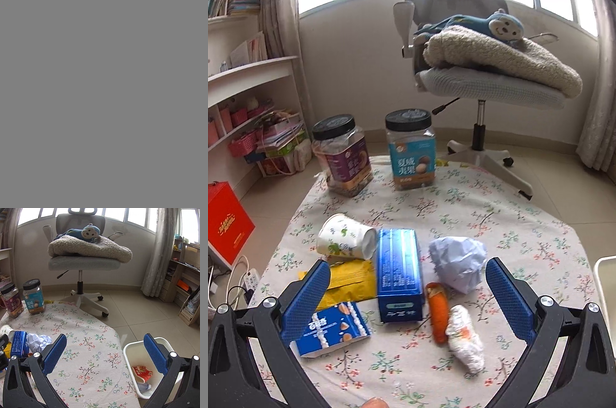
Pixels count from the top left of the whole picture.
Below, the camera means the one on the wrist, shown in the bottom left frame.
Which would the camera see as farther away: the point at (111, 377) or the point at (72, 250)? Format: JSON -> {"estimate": "point at (72, 250)"}
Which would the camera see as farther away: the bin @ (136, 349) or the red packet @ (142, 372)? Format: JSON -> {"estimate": "red packet"}
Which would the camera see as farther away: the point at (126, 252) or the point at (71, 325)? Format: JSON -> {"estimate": "point at (126, 252)"}
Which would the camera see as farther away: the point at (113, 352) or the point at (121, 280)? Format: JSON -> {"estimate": "point at (121, 280)"}
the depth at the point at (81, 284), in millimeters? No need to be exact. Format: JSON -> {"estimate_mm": 813}
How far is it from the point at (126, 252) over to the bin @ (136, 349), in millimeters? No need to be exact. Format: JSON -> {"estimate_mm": 585}
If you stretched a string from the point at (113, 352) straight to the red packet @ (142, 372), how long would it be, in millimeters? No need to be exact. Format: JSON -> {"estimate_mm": 301}
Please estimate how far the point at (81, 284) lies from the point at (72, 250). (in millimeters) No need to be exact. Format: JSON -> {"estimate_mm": 388}
